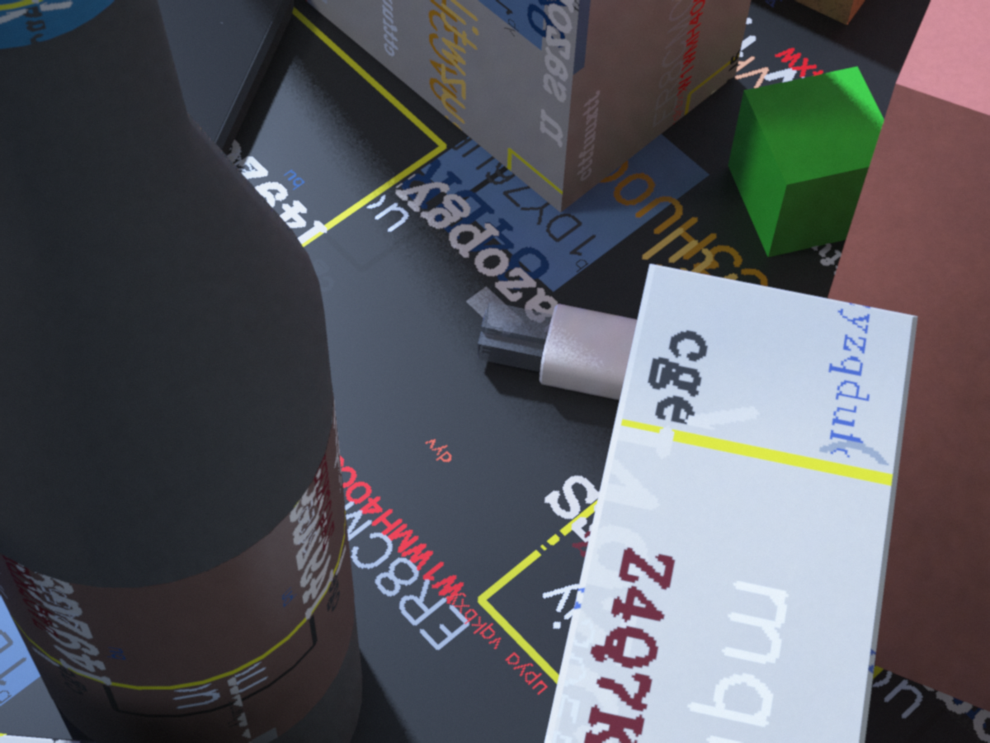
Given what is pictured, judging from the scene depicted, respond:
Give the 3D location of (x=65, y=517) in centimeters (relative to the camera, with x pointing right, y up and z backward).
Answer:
(-5.8, -2.0, -24.8)

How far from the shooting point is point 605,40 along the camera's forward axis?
40.2 centimetres

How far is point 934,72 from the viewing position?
0.25 metres

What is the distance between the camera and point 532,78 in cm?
41.5

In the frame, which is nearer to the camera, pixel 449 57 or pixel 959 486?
pixel 959 486

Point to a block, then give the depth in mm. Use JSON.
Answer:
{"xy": [804, 157], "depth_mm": 420}

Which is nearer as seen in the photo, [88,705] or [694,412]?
[694,412]

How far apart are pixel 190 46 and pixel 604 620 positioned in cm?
27.4

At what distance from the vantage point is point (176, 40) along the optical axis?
461mm

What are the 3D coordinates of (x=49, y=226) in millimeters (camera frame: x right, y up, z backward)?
(-52, 17, -215)

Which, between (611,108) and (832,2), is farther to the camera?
(832,2)

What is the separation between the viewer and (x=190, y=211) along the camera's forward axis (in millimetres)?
228

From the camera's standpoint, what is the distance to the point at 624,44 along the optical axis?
0.41 meters

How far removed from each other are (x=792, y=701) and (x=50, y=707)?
20.3 cm

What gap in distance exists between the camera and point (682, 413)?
0.24 m

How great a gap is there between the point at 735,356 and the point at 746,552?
29 millimetres

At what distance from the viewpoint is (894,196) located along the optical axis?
0.27 meters

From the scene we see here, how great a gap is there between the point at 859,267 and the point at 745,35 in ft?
0.68
